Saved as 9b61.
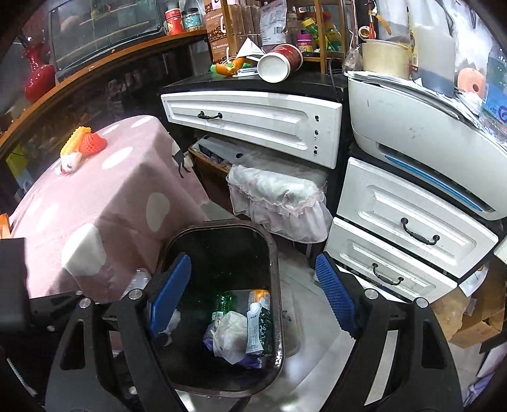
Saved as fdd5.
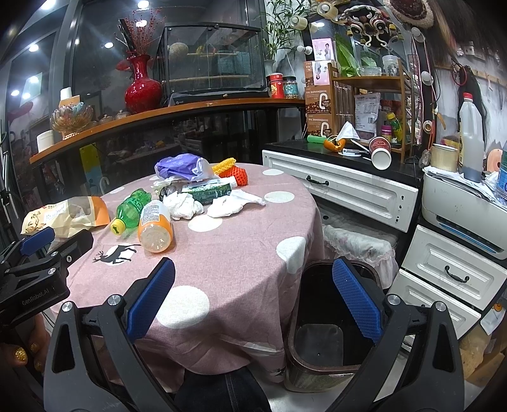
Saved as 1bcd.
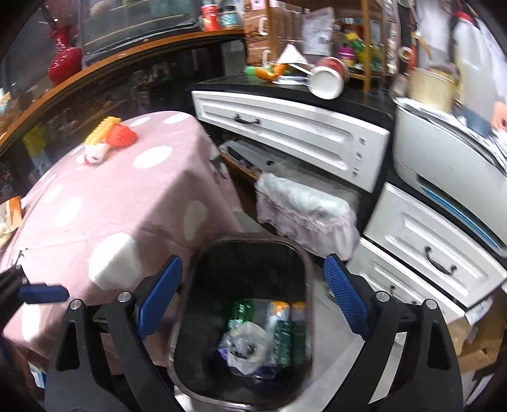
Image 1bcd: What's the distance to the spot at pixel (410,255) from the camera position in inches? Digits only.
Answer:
13.8
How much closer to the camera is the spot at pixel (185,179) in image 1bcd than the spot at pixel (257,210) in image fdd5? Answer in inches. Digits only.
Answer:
6.6
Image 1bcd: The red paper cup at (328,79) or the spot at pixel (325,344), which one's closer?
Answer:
red paper cup at (328,79)
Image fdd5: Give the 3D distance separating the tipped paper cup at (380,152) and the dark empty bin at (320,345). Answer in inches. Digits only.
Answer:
24.8
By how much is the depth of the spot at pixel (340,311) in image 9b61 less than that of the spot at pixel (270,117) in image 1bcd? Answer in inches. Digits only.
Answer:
16.3
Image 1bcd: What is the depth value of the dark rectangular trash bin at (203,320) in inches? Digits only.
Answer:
13.0
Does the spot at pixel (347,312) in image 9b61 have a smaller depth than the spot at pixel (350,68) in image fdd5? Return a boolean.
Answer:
true
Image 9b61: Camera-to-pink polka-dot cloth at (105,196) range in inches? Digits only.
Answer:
7.8
